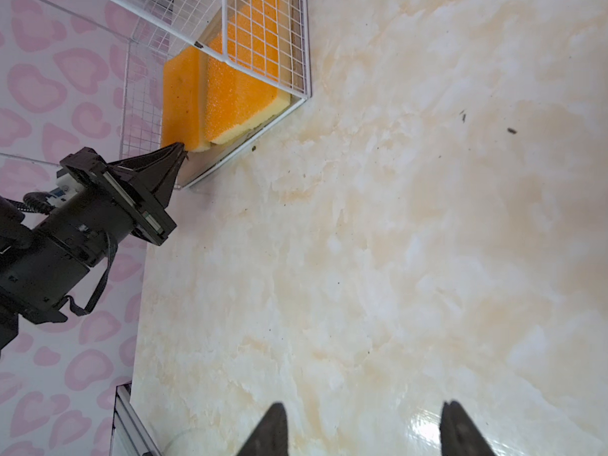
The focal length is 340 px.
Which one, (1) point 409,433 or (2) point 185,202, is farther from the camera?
(2) point 185,202

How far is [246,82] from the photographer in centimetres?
34.2

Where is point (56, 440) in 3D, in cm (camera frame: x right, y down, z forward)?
(-44.0, 36.3, 70.1)

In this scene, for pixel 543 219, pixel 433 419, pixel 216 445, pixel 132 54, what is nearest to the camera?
pixel 543 219

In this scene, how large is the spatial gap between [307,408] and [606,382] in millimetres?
214

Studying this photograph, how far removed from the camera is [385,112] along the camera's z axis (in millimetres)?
239

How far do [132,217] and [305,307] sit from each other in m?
0.205

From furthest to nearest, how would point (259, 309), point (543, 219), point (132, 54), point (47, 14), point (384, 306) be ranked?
point (132, 54), point (47, 14), point (259, 309), point (384, 306), point (543, 219)

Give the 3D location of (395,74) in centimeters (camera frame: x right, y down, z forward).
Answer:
(6.7, -10.3, 23.4)

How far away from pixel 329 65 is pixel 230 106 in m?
0.120

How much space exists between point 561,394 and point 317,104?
263 millimetres

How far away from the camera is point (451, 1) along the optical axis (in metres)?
0.202

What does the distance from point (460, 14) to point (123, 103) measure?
2.274ft

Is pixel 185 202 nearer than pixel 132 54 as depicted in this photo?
Yes

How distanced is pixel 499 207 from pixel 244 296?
280 millimetres

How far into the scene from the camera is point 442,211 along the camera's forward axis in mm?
195

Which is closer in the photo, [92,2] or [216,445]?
[216,445]

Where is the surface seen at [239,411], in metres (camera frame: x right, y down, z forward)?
(-0.064, 0.179, 0.368)

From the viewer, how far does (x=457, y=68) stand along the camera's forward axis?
195 millimetres

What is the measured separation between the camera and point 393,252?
222 mm

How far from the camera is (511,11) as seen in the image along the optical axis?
17.0 cm

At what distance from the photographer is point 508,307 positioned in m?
0.159

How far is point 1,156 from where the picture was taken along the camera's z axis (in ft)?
2.093
